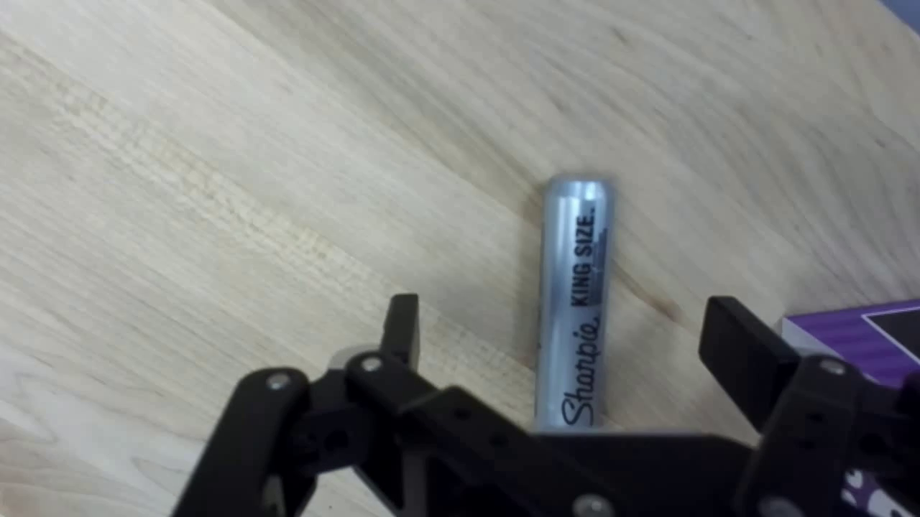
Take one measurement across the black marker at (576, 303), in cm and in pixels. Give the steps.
Real size ≈ 2.0 cm
Edge pixels: (540, 302), (606, 305)
Size in the image = √((606 - 540)² + (305 - 302)²) = 66 px
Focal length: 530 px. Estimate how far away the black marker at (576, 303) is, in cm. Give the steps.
Distance = focal length × real size / size in the image = 530 × 2.0 / 66 = 16.1 cm
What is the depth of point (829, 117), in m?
0.16
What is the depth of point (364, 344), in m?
0.18
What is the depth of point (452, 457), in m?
0.08
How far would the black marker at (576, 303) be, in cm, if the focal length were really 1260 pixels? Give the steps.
Distance = focal length × real size / size in the image = 1260 × 2.0 / 66 = 38.2 cm
